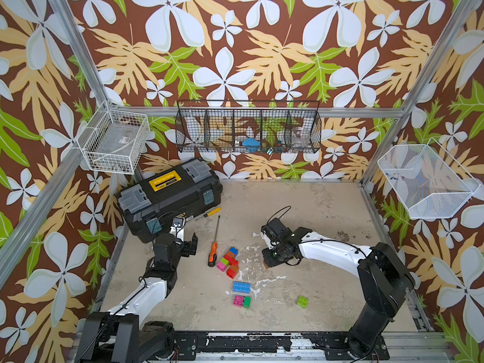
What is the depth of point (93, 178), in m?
0.878
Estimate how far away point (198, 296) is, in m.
0.868
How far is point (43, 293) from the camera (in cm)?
64.7
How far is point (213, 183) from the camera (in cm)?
99.7
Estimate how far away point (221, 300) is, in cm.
85.7
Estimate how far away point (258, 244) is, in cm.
99.5
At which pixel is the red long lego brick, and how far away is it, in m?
(232, 260), 0.923 m
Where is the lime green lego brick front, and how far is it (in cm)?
(303, 302), 83.7 cm
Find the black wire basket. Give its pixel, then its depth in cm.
(249, 127), 101.8 cm
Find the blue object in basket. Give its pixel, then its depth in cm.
(251, 145), 96.2 cm
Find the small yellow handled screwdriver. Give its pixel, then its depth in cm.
(211, 213), 109.0 cm
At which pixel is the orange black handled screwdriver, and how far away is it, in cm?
(212, 257), 92.8 cm
